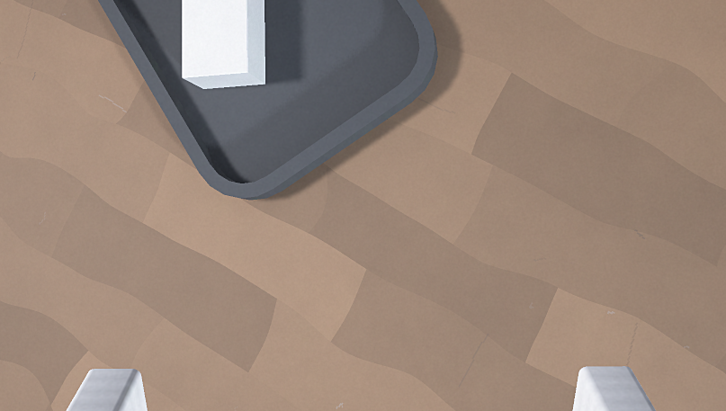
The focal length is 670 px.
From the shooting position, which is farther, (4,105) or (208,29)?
(4,105)

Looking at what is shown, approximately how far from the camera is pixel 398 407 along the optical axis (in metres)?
0.311

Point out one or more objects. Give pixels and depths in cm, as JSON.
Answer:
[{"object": "block", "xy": [223, 39], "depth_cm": 31.2}]

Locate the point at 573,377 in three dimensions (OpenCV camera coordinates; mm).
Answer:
(93, 76, 296)

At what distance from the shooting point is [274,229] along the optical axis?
0.329 meters

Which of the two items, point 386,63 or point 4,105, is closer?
point 386,63

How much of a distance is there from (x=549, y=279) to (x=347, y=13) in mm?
157

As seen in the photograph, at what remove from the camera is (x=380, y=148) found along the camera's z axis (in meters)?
0.320

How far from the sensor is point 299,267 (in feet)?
1.067

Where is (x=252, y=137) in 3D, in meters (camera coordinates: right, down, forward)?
(-0.055, -0.034, 0.331)

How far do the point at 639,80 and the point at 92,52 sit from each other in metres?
0.275

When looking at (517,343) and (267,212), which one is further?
(267,212)

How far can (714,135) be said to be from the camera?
11.40 inches

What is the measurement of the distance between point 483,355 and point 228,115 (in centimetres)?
16.9

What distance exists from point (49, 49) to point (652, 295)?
32.9 centimetres

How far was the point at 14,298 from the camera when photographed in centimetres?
35.8

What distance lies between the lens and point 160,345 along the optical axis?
1.110 feet

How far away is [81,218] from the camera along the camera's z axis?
35.2 centimetres
